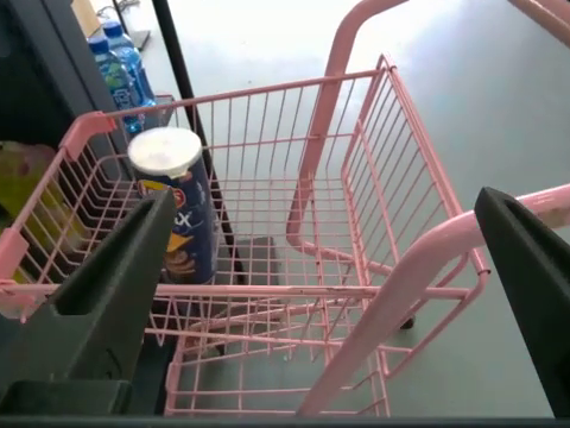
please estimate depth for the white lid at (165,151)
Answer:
36.1 centimeters
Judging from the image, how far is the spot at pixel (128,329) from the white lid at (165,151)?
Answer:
29.2 centimeters
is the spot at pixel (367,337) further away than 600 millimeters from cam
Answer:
No
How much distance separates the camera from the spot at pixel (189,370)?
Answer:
90.2 centimeters
